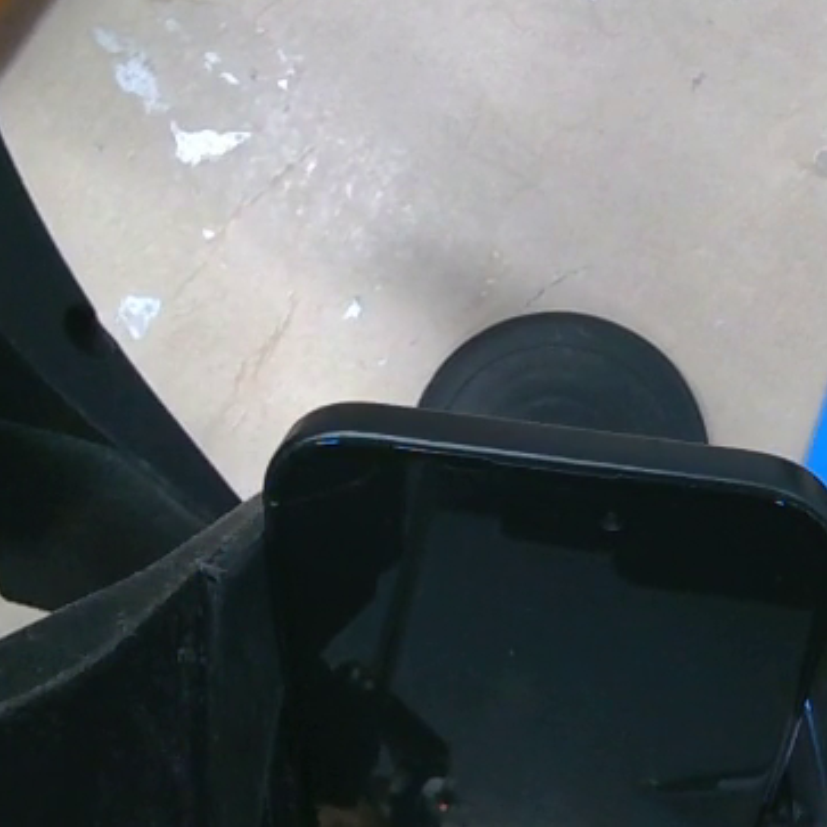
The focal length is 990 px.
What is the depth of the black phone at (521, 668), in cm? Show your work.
Actual size ≈ 6.9 cm
Endpoints: (290, 663), (812, 676)
Size in pixels = √((812 - 290)² + (676 - 663)²) = 522 px
Depth = focal length · actual size / size in pixels = 990 · 6.9 / 522 = 13.1 cm
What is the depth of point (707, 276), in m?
0.37
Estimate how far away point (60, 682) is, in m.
0.08
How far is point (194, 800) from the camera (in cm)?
10.2
